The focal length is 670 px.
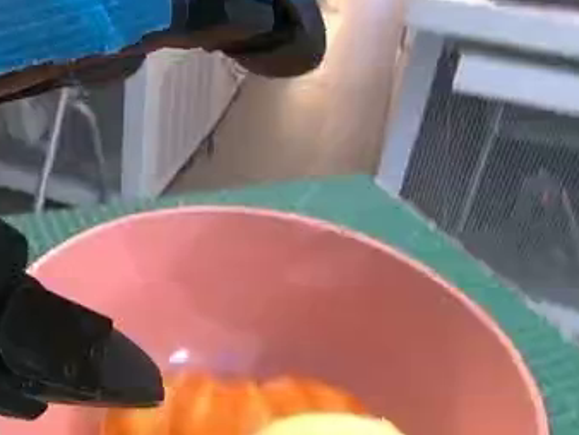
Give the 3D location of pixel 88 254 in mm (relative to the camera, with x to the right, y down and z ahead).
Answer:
(-87, 16, 281)

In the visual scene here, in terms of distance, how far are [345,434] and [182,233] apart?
13.6 cm

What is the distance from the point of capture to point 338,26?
3.259 meters

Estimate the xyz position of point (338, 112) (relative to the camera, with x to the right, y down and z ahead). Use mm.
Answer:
(163, -369, 2417)

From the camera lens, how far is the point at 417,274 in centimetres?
30.8

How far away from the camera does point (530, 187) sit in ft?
4.389

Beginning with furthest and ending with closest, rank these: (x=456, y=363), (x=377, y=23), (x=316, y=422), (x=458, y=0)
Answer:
1. (x=377, y=23)
2. (x=458, y=0)
3. (x=456, y=363)
4. (x=316, y=422)

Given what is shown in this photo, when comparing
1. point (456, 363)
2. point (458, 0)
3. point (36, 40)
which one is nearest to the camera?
point (36, 40)

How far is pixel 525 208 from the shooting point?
1362mm

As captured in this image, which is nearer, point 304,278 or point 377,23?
point 304,278

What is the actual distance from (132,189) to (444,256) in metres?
1.237

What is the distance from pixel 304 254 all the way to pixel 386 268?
0.040 metres

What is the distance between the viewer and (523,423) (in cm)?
23.8

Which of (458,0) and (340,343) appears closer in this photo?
(340,343)

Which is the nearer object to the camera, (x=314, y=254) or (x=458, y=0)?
(x=314, y=254)

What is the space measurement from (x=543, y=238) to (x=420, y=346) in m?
1.168

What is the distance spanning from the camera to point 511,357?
0.263 m

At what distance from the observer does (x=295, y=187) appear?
56.0 centimetres

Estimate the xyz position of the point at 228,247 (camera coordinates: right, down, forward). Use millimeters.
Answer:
(-30, 15, 328)

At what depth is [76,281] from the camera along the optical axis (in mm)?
275

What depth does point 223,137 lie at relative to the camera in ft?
6.983

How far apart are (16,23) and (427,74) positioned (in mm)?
1203

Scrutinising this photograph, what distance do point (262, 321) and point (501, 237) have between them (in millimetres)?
1146
